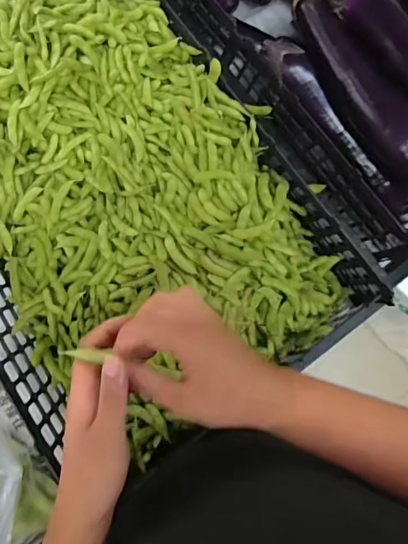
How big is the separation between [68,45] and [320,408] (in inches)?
19.17

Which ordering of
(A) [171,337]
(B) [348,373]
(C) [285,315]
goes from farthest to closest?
(B) [348,373] > (C) [285,315] > (A) [171,337]

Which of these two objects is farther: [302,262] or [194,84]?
[302,262]

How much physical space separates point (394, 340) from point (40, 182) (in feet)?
4.223

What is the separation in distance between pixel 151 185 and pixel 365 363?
3.858ft

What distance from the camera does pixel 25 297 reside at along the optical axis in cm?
50.5

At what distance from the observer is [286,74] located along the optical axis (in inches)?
21.41

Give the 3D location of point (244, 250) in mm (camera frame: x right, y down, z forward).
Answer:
(46, -33, 538)

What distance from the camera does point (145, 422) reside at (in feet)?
1.767

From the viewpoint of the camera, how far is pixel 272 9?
68.8 cm

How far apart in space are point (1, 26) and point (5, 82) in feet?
0.239

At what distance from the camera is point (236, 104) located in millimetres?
528

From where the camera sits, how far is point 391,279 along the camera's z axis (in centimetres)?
65.5

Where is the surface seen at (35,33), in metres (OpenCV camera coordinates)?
(-0.213, -0.304, 0.471)

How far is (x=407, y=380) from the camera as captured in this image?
1502mm

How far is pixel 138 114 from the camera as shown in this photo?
54.8cm

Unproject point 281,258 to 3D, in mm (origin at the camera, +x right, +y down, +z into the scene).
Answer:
(93, -26, 562)

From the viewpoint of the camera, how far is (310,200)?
0.565 metres

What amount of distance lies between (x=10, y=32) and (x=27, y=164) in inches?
6.71

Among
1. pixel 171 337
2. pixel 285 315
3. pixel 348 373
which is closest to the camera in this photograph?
pixel 171 337

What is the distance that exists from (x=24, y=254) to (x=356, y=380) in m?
1.247

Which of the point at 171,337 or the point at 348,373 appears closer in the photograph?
the point at 171,337

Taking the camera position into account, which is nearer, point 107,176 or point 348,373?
point 107,176
